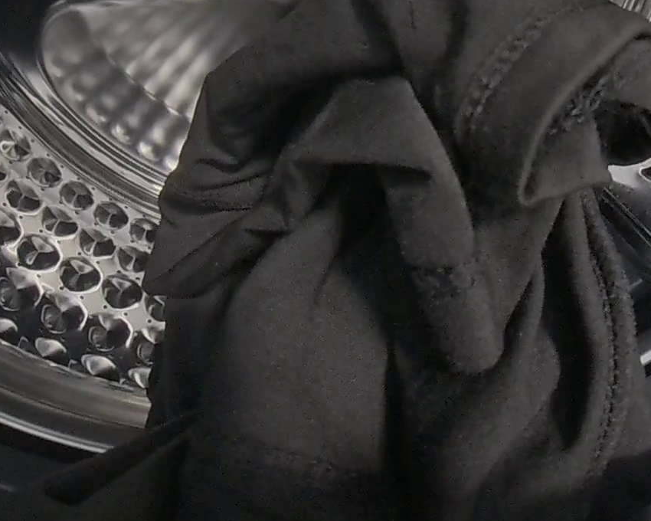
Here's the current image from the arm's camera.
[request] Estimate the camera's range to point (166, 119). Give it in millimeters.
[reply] About 273 millimeters
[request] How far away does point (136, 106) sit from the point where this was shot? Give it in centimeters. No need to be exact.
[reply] About 26 centimeters
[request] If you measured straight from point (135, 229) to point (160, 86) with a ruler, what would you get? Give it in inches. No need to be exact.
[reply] About 4 inches
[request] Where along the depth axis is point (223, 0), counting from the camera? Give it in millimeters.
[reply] About 210 millimeters
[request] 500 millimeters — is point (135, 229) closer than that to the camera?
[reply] Yes
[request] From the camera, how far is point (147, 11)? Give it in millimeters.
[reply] About 212 millimeters
